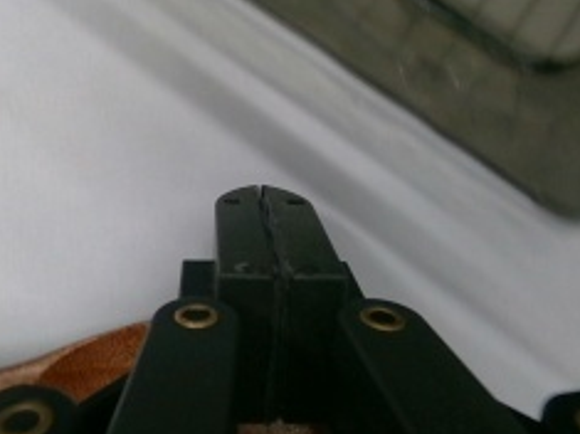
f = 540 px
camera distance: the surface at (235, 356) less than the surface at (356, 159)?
Yes.
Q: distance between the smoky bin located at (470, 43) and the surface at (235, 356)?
75 mm.
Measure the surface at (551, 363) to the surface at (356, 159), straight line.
58 mm.
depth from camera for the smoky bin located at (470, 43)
104 mm.
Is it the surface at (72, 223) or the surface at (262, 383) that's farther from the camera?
The surface at (72, 223).
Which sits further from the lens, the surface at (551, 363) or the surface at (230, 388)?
The surface at (551, 363).
